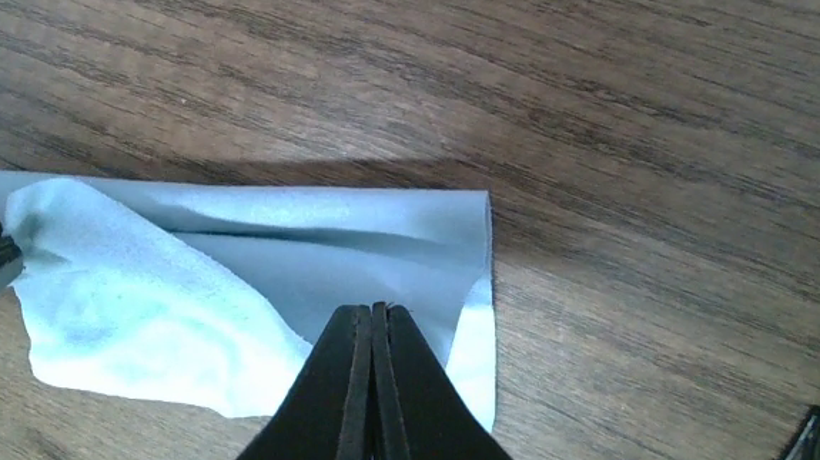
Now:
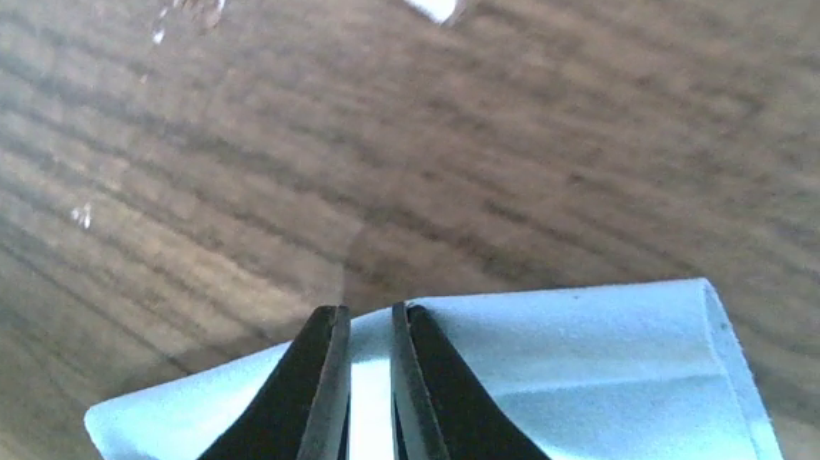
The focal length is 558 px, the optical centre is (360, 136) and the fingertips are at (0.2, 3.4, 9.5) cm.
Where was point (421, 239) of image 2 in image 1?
[204, 18]
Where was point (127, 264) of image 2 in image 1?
out of view
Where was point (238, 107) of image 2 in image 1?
out of view
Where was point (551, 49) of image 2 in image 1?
out of view
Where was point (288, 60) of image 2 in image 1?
out of view
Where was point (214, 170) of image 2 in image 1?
out of view
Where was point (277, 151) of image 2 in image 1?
out of view
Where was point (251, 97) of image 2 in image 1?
out of view
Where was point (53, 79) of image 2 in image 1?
out of view
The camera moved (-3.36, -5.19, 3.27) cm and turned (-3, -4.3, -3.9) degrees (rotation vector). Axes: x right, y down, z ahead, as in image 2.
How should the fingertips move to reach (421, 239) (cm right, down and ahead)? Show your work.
In image 1: (204, 18)
Lens distortion: small
Without the rotation = (204, 18) rotated by (3, 4.3, 3.9) degrees = (256, -19)
Shift in y = -19 − 239 = -258 px
Pixels from centre = -19 − 136 = -155 px
Depth = (focal length × move down − pixels from centre × move ahead) ÷ shift = (558 × (-5.19) − (-155) × 3.27) ÷ (-258) = (-2896.02 − (-506.85)) ÷ (-258) = -2389.17 ÷ (-258) = 9.3 cm
Right of the camera = (x − centre x) × depth ÷ focal length = (421 − 360) × 9.3 ÷ 558 = 1.0 cm
Down from the camera = (y − centre y) × depth ÷ focal length = (239 − 136) × 9.3 ÷ 558 = 1.7 cm
From the fingertips = (right, down, depth) − fingertips = (1.0, 1.7, 9.3) − (0.2, 3.4, 9.5) = (0.8, -1.7, -0.2) cm
Between the fingers? maybe
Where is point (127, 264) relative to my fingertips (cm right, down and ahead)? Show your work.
In image 1: out of view, so can't triangulate
Depth by eye ≈ 11.9 cm
Right of the camera = (x − centre x) × depth ÷ focal length = (127 − 360) × 11.9 ÷ 558 = -5.0 cm
Down from the camera = (y − centre y) × depth ÷ focal length = (264 − 136) × 11.9 ÷ 558 = 2.7 cm
From the fingertips = (right, down, depth) − fingertips = (-5.0, 2.7, 11.9) − (0.2, 3.4, 9.5) = (-5.2, -0.7, 2.4) cm
Between the fingers? no
